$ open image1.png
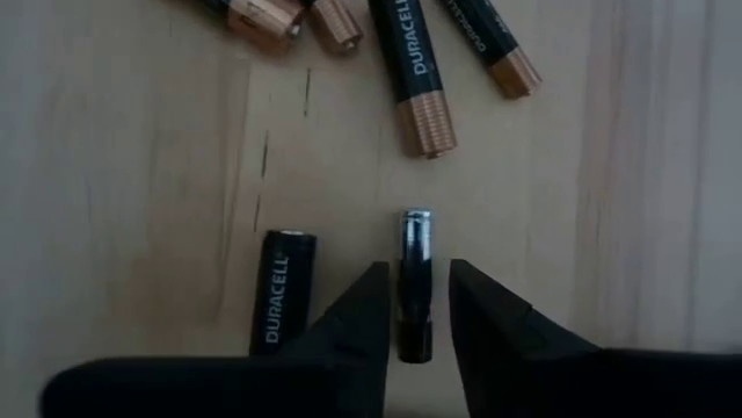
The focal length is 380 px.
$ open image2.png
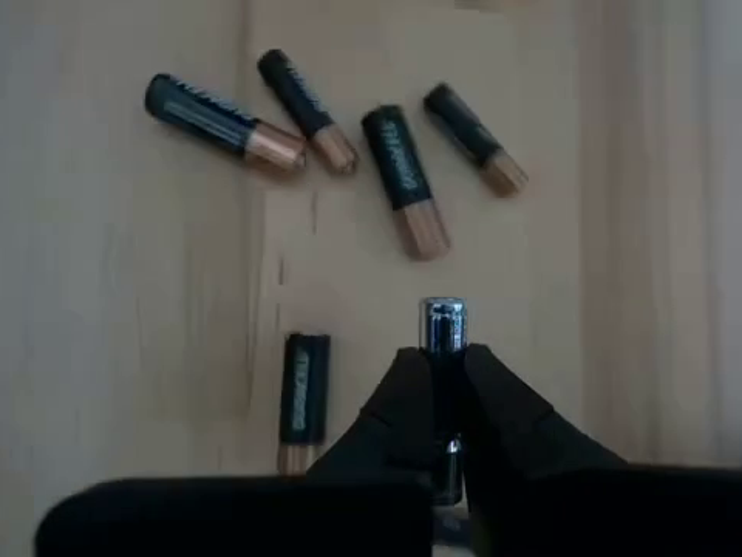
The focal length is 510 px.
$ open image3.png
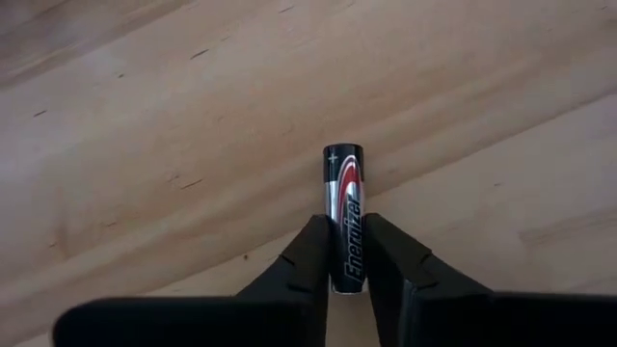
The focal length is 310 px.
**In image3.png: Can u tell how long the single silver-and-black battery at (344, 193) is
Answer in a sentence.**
I'd say 4.8 cm.

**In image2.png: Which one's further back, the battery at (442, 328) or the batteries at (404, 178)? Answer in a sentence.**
It would be the batteries.

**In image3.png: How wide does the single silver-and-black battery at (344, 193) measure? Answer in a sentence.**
My estimate is 1.1 cm.

